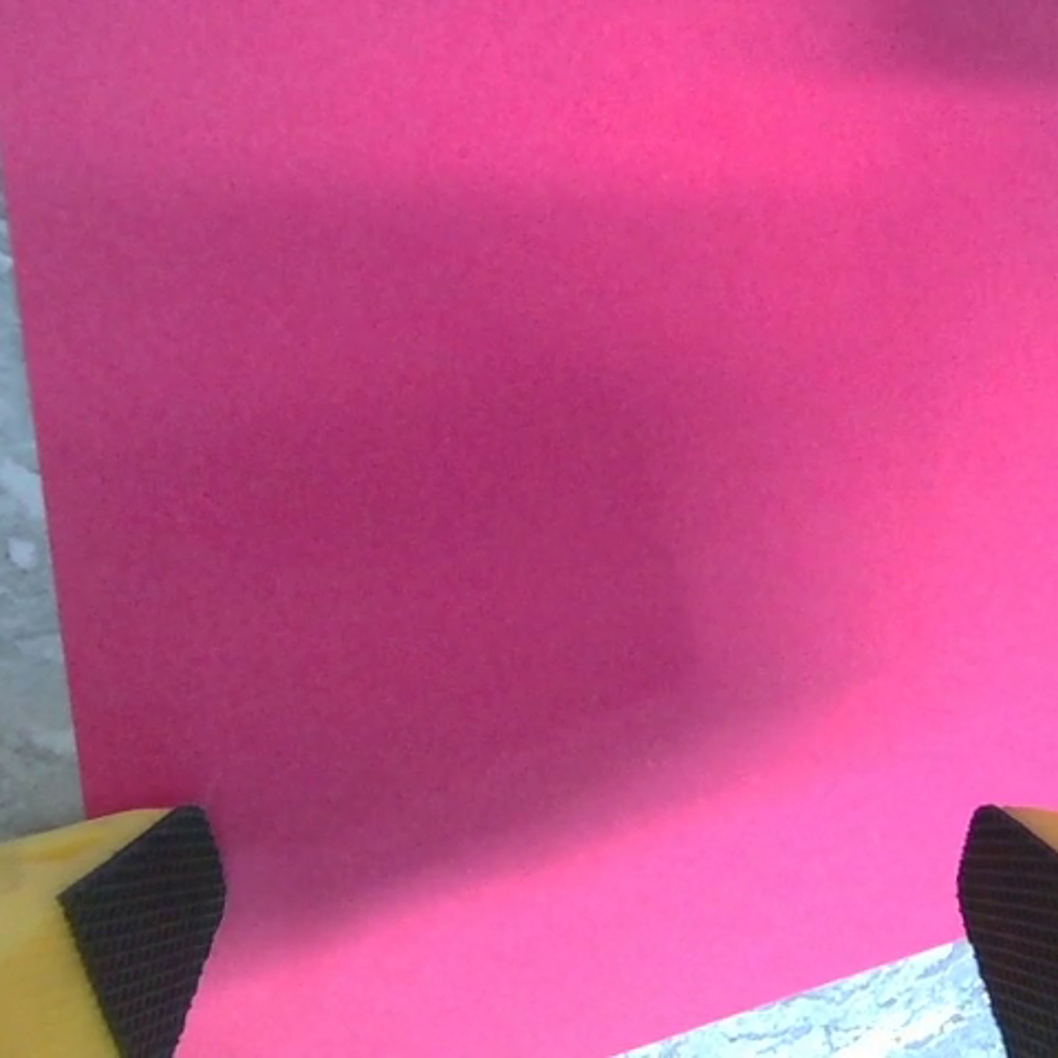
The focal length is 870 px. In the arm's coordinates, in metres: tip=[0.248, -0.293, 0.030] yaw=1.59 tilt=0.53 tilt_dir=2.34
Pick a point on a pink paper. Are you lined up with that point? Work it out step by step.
Pink paper: pixel (649, 452)
Where the gripper would land: (537, 802)
Gap right in the picture ≈ 0.013 m
Gap up in the picture ≈ 0.044 m
Picture right, in the arm's axes = (cos(yaw), sin(yaw)) = (cos(1.59), sin(1.59)) = (-0.019, 1.000)
Picture up, in the arm's axes = (-sin(yaw), cos(yaw)) = (-1.000, -0.019)
Move = gap right · picture right + gap up · picture up = 0.013 · (-0.019, 1.000) + 0.044 · (-1.000, -0.019) = (-0.044, 0.012) m
Target = tip + move = (0.248, -0.293) + (-0.044, 0.012) = (0.204, -0.281) m
Distance to move = √((-0.044)² + 0.012²) = 0.046 m
Lined up (within 0.02 m)? 0.046 ≥ 0.02, so no
